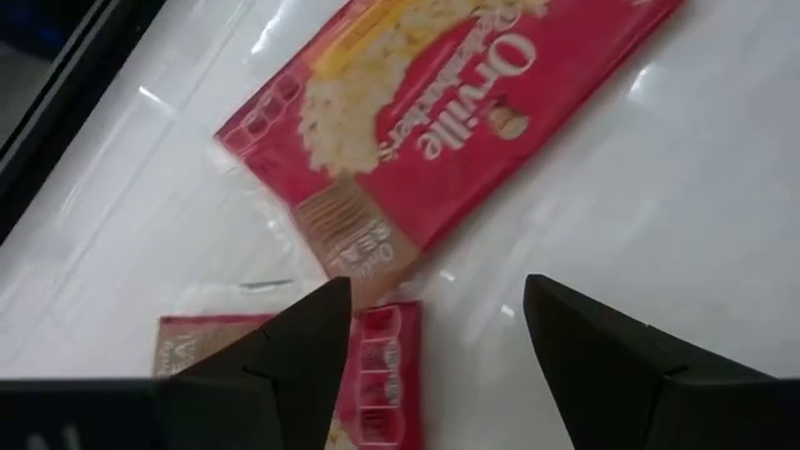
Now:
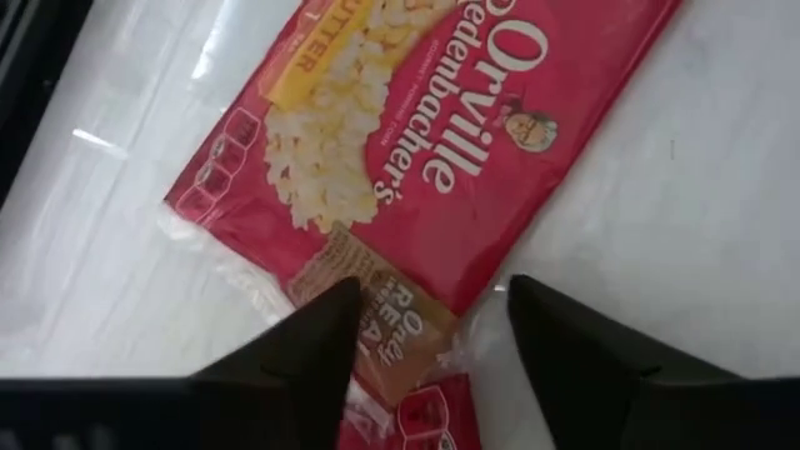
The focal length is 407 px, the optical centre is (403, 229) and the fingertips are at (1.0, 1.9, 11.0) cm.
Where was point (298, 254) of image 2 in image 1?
[308, 189]
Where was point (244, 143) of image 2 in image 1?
[286, 99]
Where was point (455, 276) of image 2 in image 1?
[426, 224]
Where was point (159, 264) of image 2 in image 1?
[199, 187]
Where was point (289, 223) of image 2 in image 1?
[307, 165]
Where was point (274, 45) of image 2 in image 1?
[324, 27]
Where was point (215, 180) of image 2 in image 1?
[257, 124]
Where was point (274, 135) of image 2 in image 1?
[310, 96]
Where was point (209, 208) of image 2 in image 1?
[248, 144]
